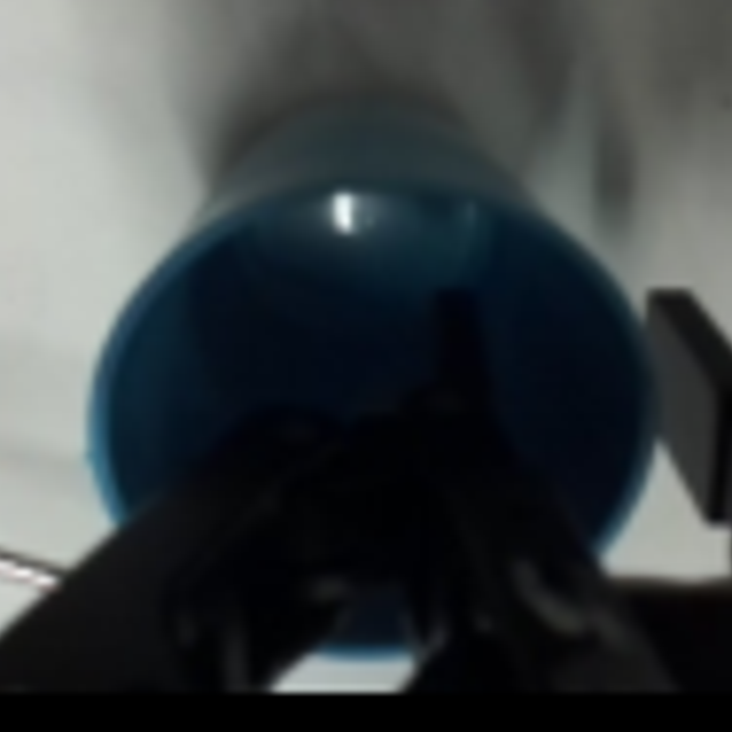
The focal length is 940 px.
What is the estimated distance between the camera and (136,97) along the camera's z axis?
192 mm

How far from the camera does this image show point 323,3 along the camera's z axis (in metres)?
0.182

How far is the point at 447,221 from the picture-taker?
0.195 meters

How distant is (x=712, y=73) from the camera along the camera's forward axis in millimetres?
188

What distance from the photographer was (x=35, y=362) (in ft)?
0.735

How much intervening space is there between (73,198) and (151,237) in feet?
0.060

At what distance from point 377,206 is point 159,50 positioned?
55mm

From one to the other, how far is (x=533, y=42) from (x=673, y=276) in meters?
0.064

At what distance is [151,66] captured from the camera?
18.9cm

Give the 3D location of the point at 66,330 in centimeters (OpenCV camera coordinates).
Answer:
(-6.8, -0.9, 22.0)

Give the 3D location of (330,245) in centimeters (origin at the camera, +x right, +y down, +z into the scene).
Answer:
(-0.7, -2.5, 19.7)

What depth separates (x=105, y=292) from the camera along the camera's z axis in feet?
0.706

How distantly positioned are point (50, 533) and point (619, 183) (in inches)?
6.44

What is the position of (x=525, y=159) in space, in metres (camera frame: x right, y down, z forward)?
(0.034, -0.044, 0.198)

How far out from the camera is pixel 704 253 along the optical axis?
0.687 ft

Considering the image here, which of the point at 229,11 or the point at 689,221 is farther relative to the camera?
the point at 689,221

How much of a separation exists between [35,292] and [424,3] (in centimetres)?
10.8

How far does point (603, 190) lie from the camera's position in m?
0.202

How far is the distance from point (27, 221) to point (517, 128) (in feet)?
0.356

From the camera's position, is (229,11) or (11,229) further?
(11,229)
